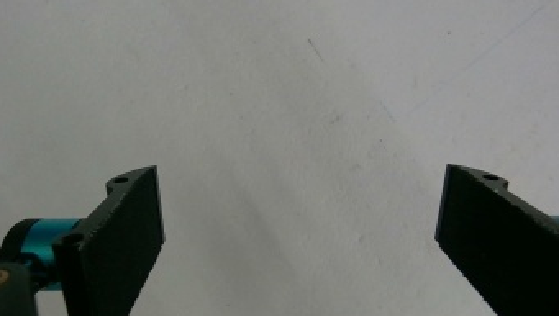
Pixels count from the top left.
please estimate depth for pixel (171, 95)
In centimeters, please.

Close to 17.9 cm.

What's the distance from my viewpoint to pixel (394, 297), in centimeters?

Approximately 19.1 cm.

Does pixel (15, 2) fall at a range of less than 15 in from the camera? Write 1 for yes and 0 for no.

1

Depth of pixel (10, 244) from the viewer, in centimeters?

Somewhere near 6.9 cm.

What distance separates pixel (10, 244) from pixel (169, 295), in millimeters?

Around 112 mm, point to point.

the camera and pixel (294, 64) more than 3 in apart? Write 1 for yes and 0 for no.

1

